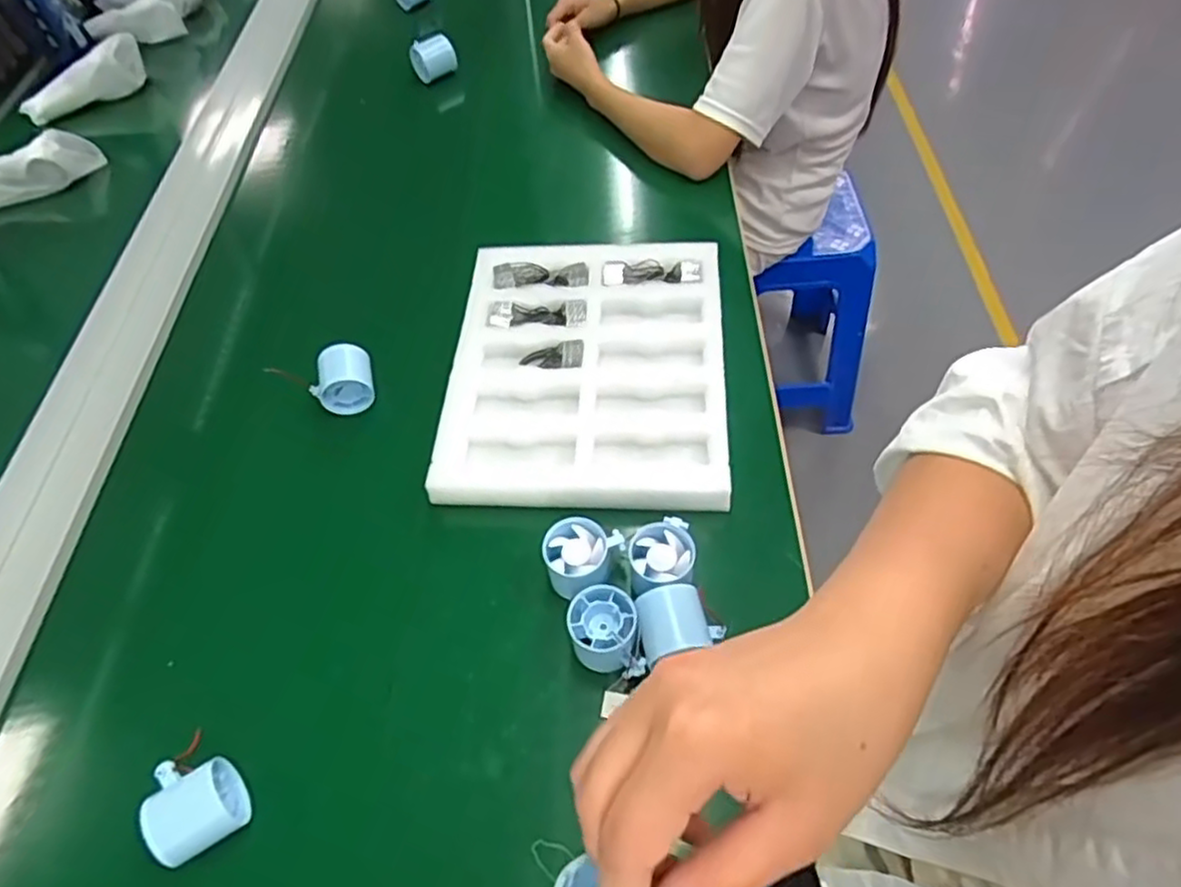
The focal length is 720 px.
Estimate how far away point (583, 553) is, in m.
0.596
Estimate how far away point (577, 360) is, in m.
0.730
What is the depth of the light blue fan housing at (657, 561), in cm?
61.1
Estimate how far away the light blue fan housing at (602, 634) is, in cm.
58.2
